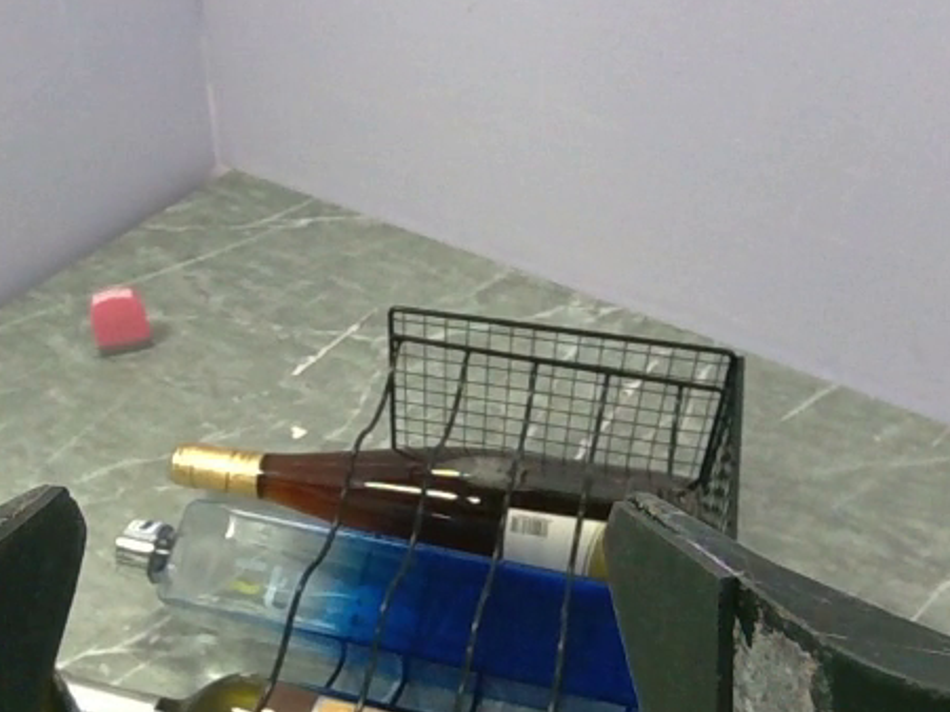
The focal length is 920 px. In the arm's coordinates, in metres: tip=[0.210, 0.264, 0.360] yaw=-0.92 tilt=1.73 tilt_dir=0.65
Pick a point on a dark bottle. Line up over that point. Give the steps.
Dark bottle: pixel (555, 493)
Going straight down, the gripper lands: below the picture
Error right in the picture ~ 0.092 m
Error up in the picture ~ 0.256 m
Picture right, in the arm's axes = (cos(yaw), sin(yaw)) = (cos(-0.92), sin(-0.92)) = (0.606, -0.796)
Picture up, in the arm's axes = (-sin(yaw), cos(yaw)) = (0.796, 0.606)
Move = error right * picture right + error up * picture up = 0.092 * (0.606, -0.796) + 0.256 * (0.796, 0.606) = (0.260, 0.082) m
Target = tip + move = (0.210, 0.264) + (0.260, 0.082) = (0.470, 0.346) m
Length of the move = sqrt(0.260**2 + 0.082**2) = 0.273 m
Lined up to begin with (within 0.02 m)? 0.273 >= 0.02, so no
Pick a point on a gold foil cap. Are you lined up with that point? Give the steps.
Gold foil cap: pixel (213, 468)
Going straight down, the gripper lands: below the picture
Error right in the picture ~ -0.114 m
Error up in the picture ~ 0.311 m
Picture right, in the arm's axes = (cos(yaw), sin(yaw)) = (cos(-0.92), sin(-0.92)) = (0.606, -0.796)
Picture up, in the arm's axes = (-sin(yaw), cos(yaw)) = (0.796, 0.606)
Move = error right * picture right + error up * picture up = -0.114 * (0.606, -0.796) + 0.311 * (0.796, 0.606) = (0.178, 0.279) m
Target = tip + move = (0.210, 0.264) + (0.178, 0.279) = (0.388, 0.543) m
Length of the move = sqrt(0.178**2 + 0.279**2) = 0.331 m
Lined up (within 0.02 m)? 0.331 >= 0.02, so no
